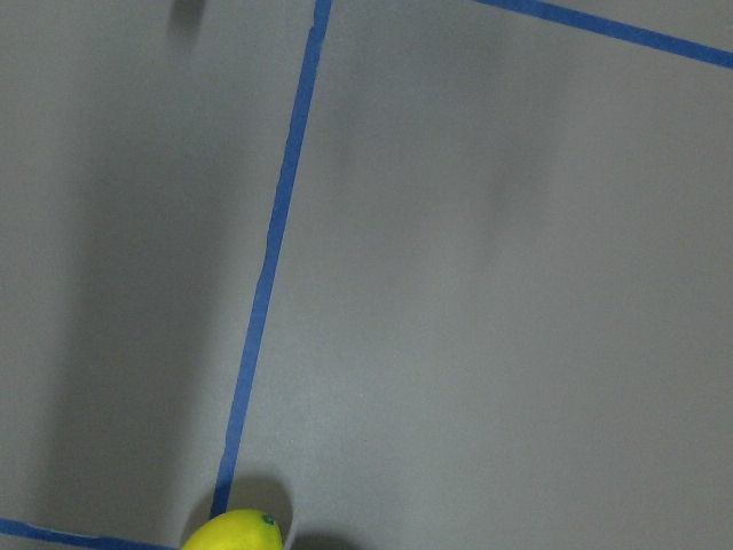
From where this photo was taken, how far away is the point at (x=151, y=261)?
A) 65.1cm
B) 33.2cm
B
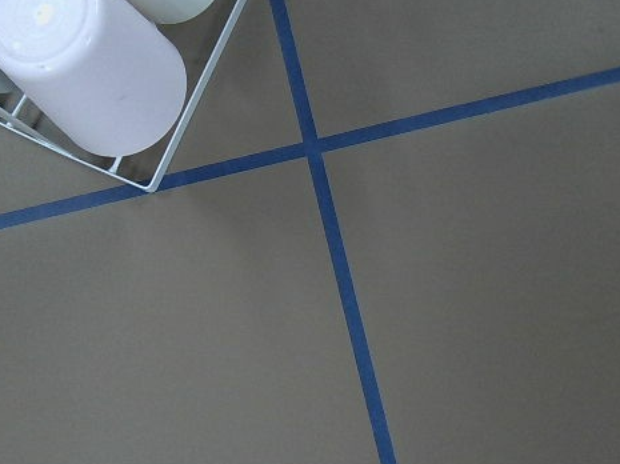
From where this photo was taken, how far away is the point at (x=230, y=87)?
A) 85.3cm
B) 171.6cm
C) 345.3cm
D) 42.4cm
D
